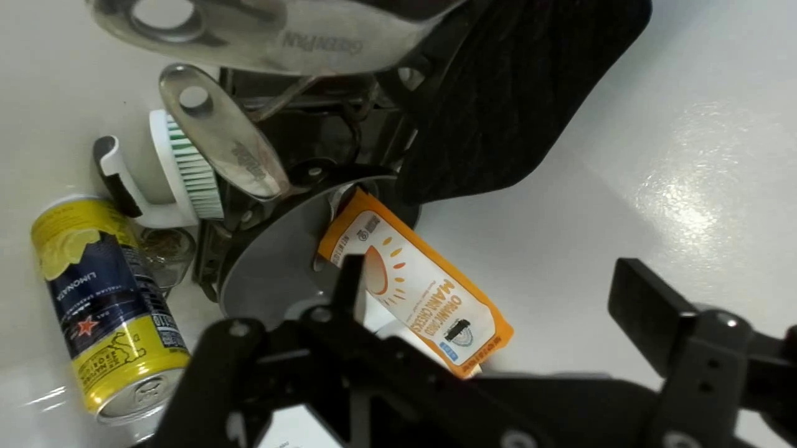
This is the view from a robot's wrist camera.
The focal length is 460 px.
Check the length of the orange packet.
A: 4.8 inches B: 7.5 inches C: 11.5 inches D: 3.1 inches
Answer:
B: 7.5 inches
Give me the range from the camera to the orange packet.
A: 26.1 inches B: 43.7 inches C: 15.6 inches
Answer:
C: 15.6 inches
